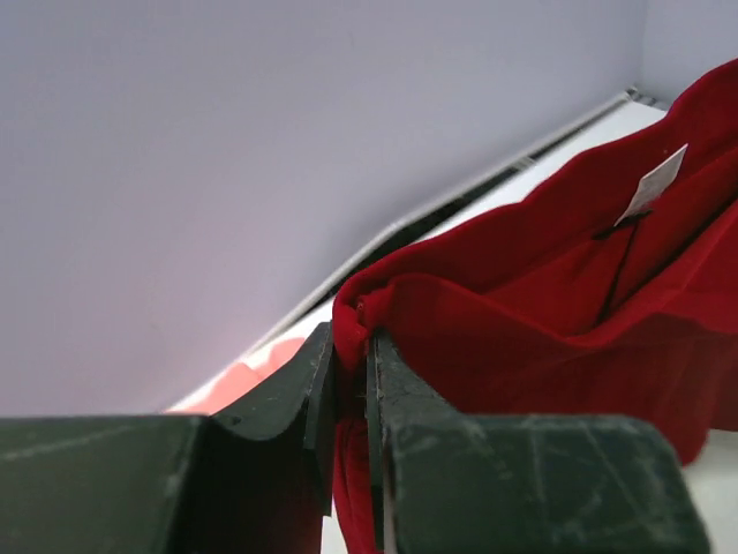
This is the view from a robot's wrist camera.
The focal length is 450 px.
The surface at column 24, row 251 and the surface at column 140, row 100 sit about 211 mm from each other.
Comparing the surface at column 223, row 270 and the surface at column 135, row 45, the smaller distance from the camera belongs to the surface at column 135, row 45.
From the viewpoint of this photo, the surface at column 24, row 251 is 495 mm away.
Out of the surface at column 140, row 100 and the surface at column 456, row 195, closest to the camera is the surface at column 140, row 100.
